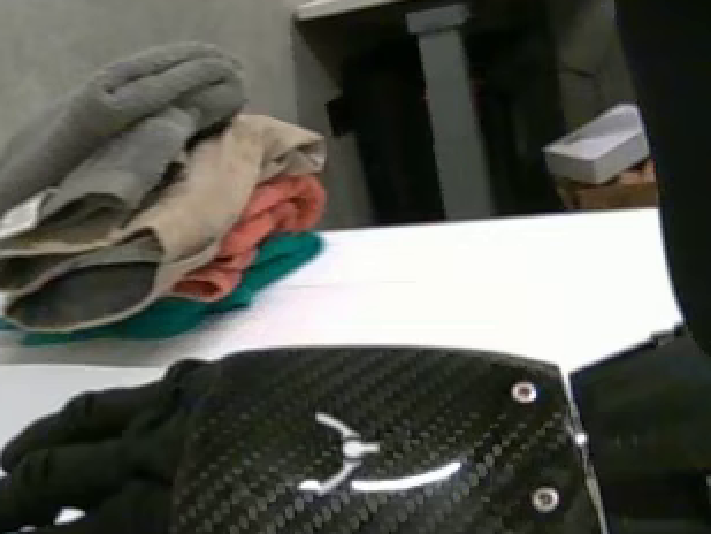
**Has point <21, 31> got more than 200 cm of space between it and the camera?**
No.

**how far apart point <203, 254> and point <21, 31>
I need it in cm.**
63.8 cm.

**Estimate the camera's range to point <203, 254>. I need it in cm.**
60.6 cm.

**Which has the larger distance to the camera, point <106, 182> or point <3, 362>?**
Point <3, 362>.

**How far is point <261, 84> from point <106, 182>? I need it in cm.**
114.1 cm.

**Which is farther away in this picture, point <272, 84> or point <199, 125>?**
Point <272, 84>.

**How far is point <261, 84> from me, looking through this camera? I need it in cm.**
167.4 cm.

